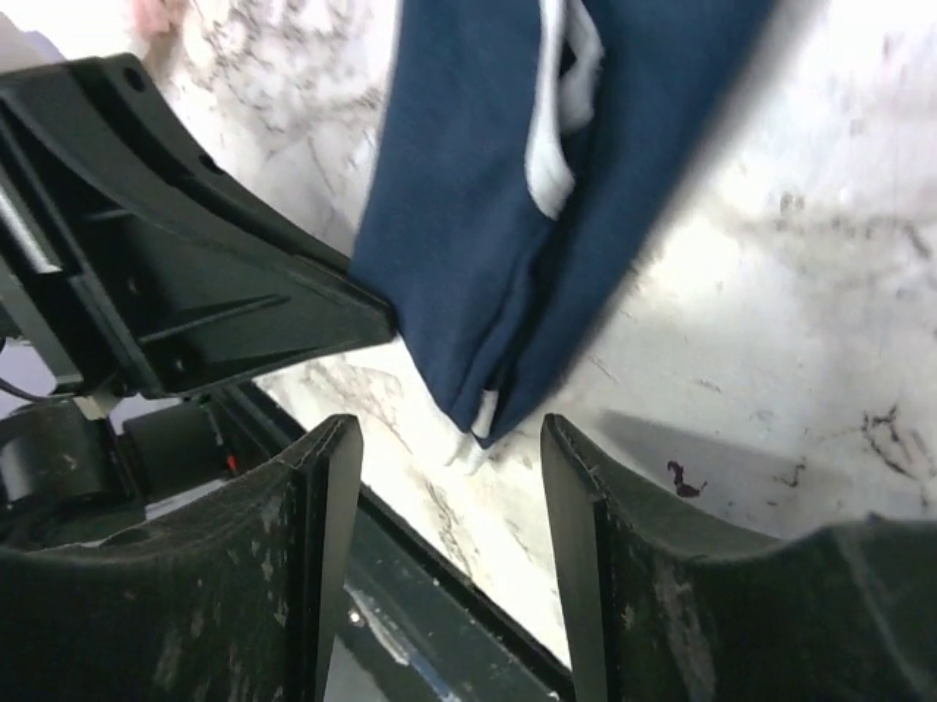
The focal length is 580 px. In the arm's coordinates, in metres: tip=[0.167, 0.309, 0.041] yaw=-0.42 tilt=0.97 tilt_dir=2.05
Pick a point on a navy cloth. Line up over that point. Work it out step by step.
Navy cloth: pixel (499, 285)
Going straight down, the gripper lands at: (514, 405)
Gap right in the image ≈ 0.003 m
Gap up in the image ≈ 0.037 m
Image right, in the arm's axes = (cos(yaw), sin(yaw)) = (cos(-0.42), sin(-0.42)) = (0.913, -0.408)
Image up, in the arm's axes = (-sin(yaw), cos(yaw)) = (0.408, 0.913)
Move = gap right × image right + gap up × image up = 0.003 × (0.913, -0.408) + 0.037 × (0.408, 0.913) = (0.018, 0.033) m
Target = tip + move = (0.167, 0.309) + (0.018, 0.033) = (0.185, 0.342) m
Distance to move = √(0.018² + 0.033²) = 0.038 m
Lined up to begin with (within 0.02 m)? 0.038 ≥ 0.02, so no
